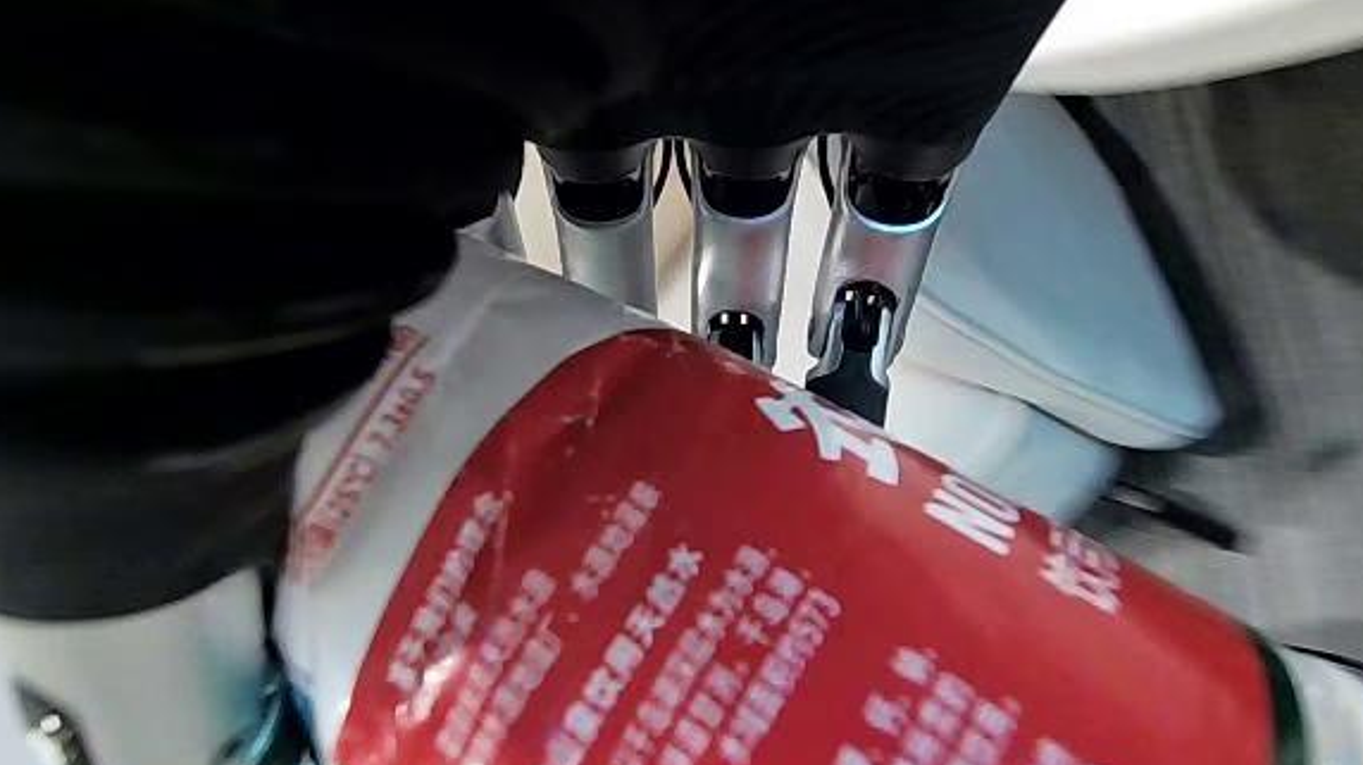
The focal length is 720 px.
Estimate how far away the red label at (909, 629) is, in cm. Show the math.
Actual size ≈ 8.7 cm
Edges: (380, 628), (1240, 631)
Size in the image = √((1240 - 380)² + (631 - 628)²) = 860 px
Distance from the camera = focal length × actual size / size in the image = 720 × 8.7 / 860 = 7.3 cm
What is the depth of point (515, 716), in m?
0.07
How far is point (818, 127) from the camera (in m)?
0.08
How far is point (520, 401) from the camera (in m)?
0.08
